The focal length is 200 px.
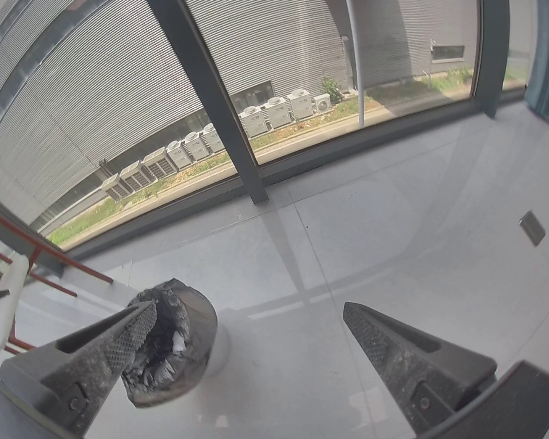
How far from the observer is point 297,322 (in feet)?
1.691

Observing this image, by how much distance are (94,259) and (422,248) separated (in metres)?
1.536

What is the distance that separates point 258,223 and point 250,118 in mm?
402

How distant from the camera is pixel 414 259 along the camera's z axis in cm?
52.1

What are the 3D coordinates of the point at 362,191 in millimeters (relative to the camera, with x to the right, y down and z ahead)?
(324, -101, 703)

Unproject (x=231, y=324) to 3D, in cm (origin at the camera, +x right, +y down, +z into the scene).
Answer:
(-12.4, 31.6, 54.9)

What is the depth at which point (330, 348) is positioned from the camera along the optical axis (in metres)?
0.458

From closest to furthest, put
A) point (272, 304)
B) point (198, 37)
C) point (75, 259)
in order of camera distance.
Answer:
point (198, 37) < point (272, 304) < point (75, 259)

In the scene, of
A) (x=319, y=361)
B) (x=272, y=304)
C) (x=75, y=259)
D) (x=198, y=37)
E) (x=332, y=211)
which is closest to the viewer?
(x=198, y=37)

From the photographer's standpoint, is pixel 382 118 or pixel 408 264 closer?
pixel 408 264

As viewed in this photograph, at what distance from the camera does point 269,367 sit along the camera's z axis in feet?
1.506

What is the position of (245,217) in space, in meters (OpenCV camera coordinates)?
(-0.114, -0.006, 0.771)

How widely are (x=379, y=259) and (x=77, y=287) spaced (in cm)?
146.9

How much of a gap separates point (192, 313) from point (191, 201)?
23.19 inches

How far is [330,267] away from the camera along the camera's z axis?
58.1 cm

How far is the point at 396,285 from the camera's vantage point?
49.9 cm

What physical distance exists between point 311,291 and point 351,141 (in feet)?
2.076

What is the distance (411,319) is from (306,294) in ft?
0.973

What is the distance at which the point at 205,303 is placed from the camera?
16.99 inches

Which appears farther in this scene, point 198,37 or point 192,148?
point 192,148

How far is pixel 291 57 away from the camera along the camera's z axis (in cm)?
56.1

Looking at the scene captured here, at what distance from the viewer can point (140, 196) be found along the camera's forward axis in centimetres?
81.2
